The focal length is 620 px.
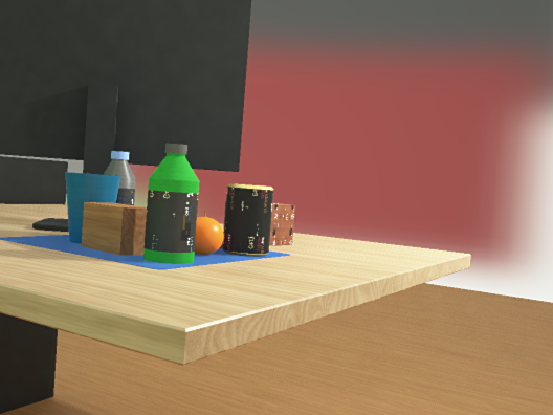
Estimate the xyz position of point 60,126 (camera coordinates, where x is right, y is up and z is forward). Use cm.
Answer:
(-41.8, 15.7, 116.9)

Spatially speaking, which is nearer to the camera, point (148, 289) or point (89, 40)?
point (148, 289)

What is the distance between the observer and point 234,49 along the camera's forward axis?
122.4 cm

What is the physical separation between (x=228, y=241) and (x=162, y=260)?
17.9cm

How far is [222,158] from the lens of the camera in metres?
1.231

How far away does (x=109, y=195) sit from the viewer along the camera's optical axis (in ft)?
3.119

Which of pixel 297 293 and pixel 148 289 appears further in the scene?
pixel 297 293

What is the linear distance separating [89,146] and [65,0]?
11.21 inches

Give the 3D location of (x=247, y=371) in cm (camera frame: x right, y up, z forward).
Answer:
(-11.4, -64.4, 244.7)

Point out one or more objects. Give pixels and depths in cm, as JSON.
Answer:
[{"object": "monitor", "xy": [100, 73], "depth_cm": 117.8}, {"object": "bottle", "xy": [172, 210], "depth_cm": 81.0}, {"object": "can", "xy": [247, 220], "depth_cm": 96.1}, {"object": "block", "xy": [114, 227], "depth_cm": 86.0}]

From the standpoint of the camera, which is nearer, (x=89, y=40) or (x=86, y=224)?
(x=86, y=224)

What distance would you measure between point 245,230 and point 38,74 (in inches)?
21.17

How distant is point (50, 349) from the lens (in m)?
1.932

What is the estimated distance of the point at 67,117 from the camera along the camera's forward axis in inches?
46.08

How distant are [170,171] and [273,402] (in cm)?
150.0

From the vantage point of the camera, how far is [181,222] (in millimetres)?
815

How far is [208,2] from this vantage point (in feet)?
3.970

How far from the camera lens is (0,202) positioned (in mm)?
1718
